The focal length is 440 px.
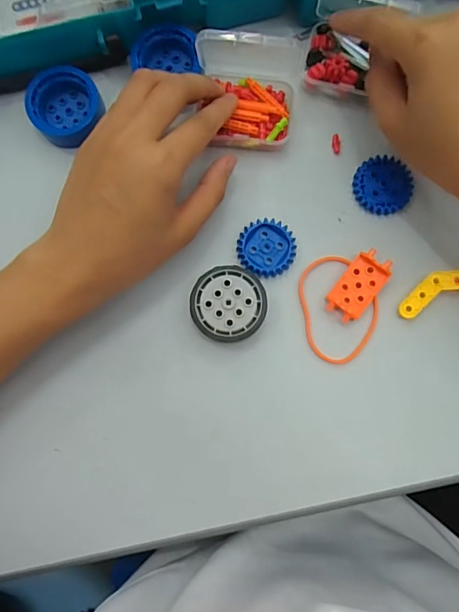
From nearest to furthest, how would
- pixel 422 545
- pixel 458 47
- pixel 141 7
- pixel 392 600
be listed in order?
1. pixel 458 47
2. pixel 392 600
3. pixel 141 7
4. pixel 422 545

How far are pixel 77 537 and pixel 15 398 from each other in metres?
0.10

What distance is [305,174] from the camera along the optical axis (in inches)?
12.16

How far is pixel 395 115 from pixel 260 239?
0.356 feet

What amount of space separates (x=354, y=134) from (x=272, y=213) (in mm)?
81

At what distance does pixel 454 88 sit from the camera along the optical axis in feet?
0.73

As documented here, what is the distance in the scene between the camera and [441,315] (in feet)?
0.97

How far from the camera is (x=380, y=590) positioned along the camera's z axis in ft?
0.89

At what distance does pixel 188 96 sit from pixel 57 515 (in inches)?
10.94

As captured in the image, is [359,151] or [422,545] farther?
[422,545]

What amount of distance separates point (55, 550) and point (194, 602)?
10.5 centimetres

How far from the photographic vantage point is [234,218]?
11.89 inches

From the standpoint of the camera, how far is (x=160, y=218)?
253 millimetres

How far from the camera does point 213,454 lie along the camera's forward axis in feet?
0.97

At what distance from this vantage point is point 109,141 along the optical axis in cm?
24.0

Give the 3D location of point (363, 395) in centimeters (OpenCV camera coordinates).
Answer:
(8.8, 5.9, 29.1)

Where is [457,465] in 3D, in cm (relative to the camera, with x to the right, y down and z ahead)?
(14.9, 10.4, 28.8)

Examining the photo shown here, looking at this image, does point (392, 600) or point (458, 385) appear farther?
point (458, 385)

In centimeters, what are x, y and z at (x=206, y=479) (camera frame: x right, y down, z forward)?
(-1.5, 11.6, 29.4)

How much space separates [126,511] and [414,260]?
0.26 meters

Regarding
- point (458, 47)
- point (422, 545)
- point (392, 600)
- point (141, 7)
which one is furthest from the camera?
point (422, 545)

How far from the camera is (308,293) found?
29.9cm

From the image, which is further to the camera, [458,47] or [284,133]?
[284,133]
